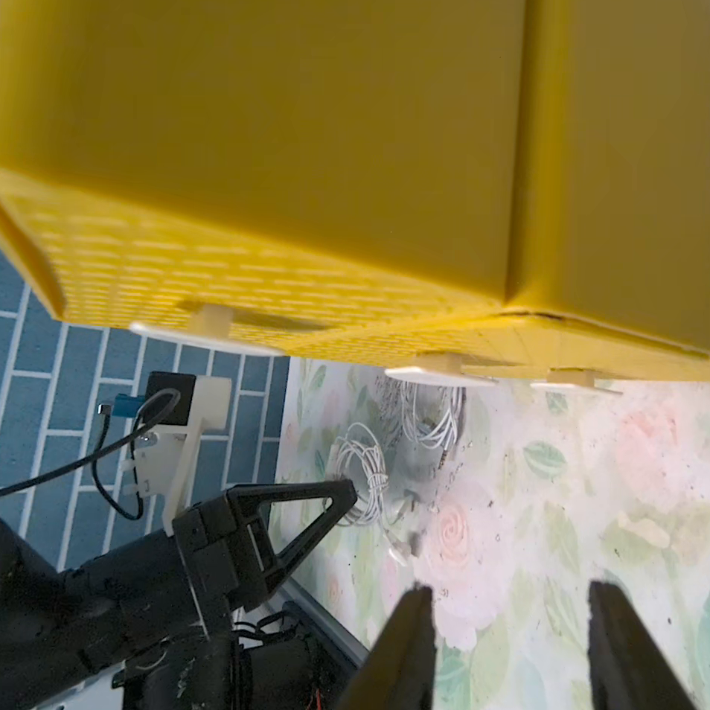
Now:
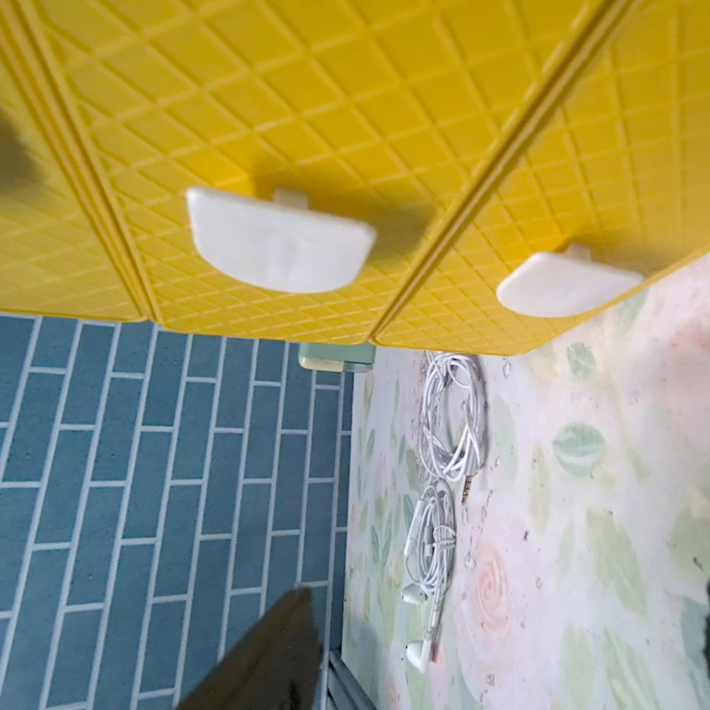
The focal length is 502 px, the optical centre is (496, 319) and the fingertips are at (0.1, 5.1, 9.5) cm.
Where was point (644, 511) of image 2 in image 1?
[587, 514]
